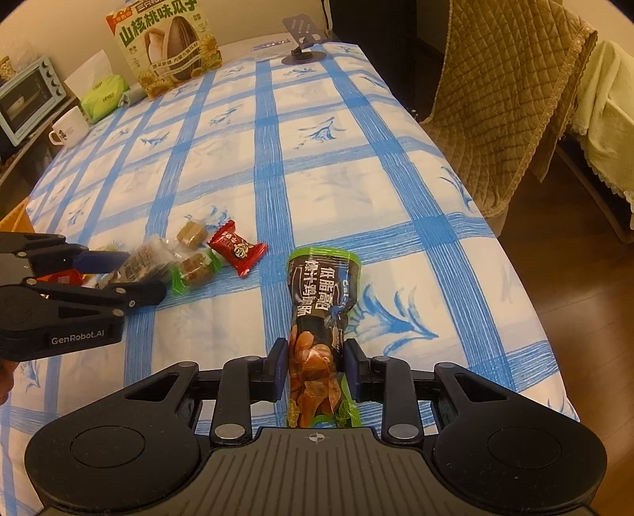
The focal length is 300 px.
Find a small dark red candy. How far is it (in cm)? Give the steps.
Location: (243, 255)
Opposite edges: (217, 229), (256, 263)
Size in the image = sqrt((256 - 217)^2 + (263 - 229)^2) = 52 px
Real size ≈ 3.8 cm
Distance from the camera = focal length * real size / size in the image = 300 * 3.8 / 52 = 21.9 cm
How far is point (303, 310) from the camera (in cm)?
14.6
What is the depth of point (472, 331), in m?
0.164
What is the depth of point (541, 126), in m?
0.430
